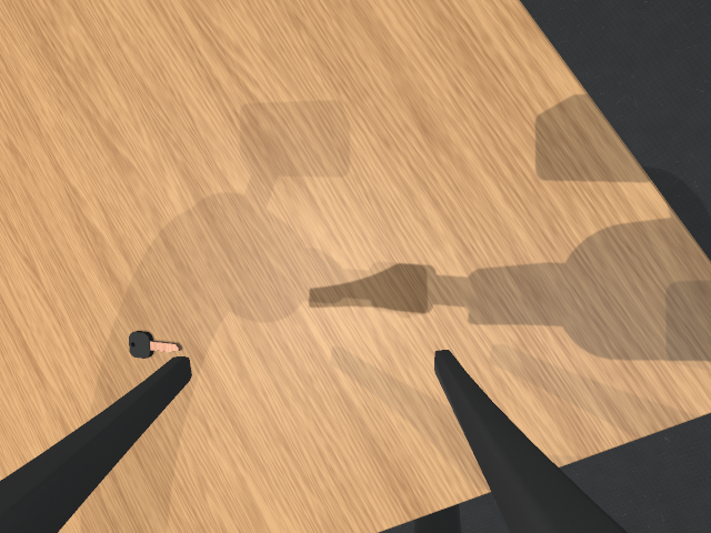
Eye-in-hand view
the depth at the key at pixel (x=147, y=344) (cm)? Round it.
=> ~24 cm.
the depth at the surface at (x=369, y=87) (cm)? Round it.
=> ~18 cm.
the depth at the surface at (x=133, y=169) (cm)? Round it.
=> ~23 cm.
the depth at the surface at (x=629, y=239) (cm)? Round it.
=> ~15 cm.
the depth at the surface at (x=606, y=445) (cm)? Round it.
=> ~16 cm.
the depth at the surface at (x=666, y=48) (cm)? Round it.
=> ~79 cm.
